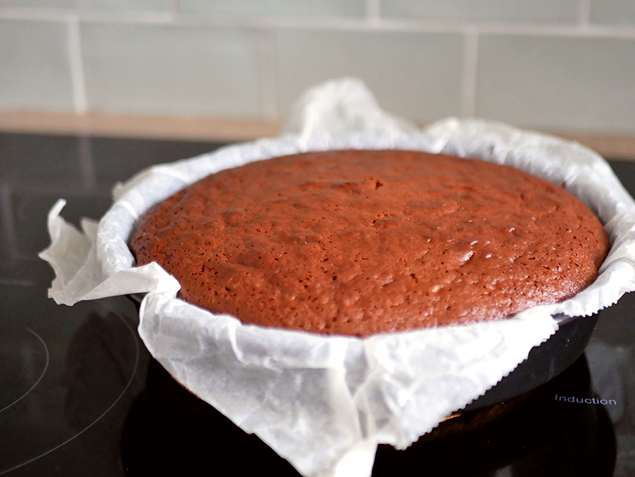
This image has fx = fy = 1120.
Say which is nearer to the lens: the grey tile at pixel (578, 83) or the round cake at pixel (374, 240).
The grey tile at pixel (578, 83) and the round cake at pixel (374, 240) differ in depth, and the closer of them is the round cake.
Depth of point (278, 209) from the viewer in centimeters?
The estimated depth of point (278, 209) from the camera is 65cm.
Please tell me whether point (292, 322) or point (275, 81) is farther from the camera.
Of point (292, 322) and point (275, 81), the more distant from the viewpoint is point (275, 81).
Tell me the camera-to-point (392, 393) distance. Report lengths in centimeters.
The estimated depth of point (392, 393) from the camera is 55cm.
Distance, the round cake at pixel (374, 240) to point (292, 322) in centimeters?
Point (292, 322) lies at a distance from the round cake at pixel (374, 240) of about 7cm.
